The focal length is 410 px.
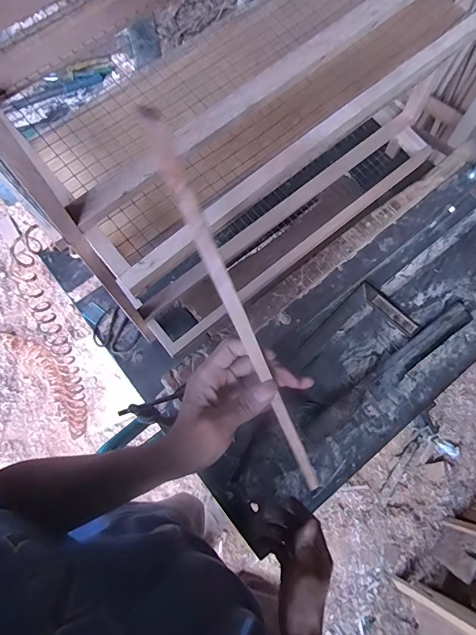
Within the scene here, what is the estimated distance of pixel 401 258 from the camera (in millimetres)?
844

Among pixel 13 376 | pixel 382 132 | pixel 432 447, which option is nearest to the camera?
pixel 382 132

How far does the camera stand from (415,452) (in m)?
1.400

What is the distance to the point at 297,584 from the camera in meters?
0.460

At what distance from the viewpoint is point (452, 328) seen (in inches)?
30.54

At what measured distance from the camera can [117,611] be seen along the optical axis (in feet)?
1.061

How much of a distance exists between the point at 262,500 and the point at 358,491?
0.796 m

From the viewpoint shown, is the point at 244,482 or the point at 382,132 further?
the point at 382,132

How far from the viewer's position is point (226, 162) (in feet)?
1.495

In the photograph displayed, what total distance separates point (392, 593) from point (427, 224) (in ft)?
3.729

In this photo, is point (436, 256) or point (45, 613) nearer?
point (45, 613)

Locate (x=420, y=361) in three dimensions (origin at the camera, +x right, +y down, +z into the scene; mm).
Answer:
(340, 82, 766)

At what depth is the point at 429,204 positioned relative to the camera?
83.5cm

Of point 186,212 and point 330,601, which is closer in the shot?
point 186,212

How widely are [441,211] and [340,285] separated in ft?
0.987

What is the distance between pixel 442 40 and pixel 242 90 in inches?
9.99

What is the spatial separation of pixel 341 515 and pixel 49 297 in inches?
51.81

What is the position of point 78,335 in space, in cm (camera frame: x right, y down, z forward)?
(-59.9, 6.7, 154.6)

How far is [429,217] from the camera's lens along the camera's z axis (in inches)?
32.82

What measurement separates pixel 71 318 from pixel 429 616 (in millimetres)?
1527

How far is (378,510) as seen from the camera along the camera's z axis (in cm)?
134.7

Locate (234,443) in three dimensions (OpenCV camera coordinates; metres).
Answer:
(-0.005, 0.220, 0.721)

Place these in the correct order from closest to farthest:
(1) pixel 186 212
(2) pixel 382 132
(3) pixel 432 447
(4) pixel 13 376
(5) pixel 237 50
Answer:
(1) pixel 186 212
(5) pixel 237 50
(2) pixel 382 132
(3) pixel 432 447
(4) pixel 13 376
